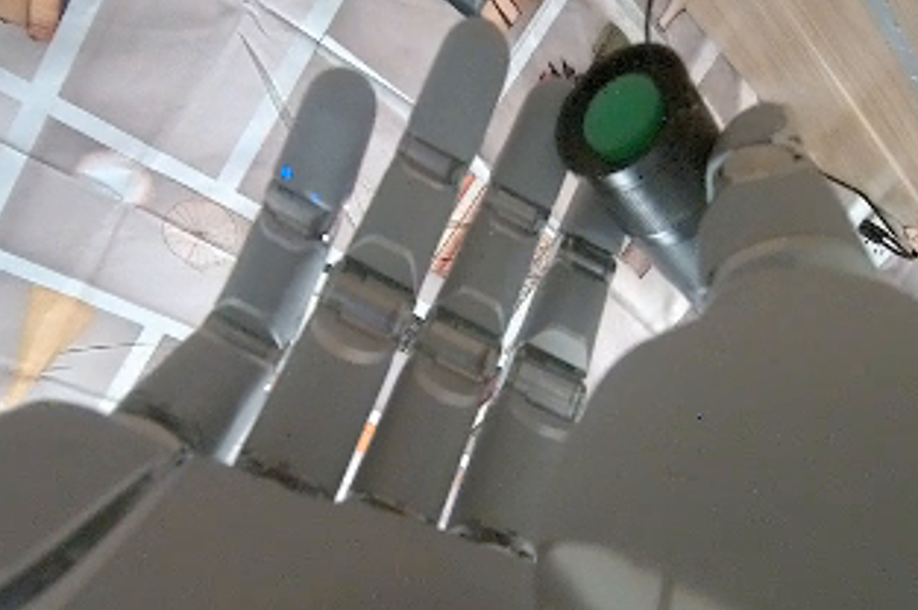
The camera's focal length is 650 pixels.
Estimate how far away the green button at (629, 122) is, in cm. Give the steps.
Physical size ≈ 1.4 cm
Opposite edges: (599, 92), (649, 142)
Size in pixels = √((649 - 599)² + (142 - 92)²) = 71 px
Depth = focal length × physical size / size in pixels = 650 × 1.4 / 71 = 12.8 cm
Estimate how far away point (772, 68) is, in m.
0.646
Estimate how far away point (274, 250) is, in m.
0.124
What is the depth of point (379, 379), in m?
0.118
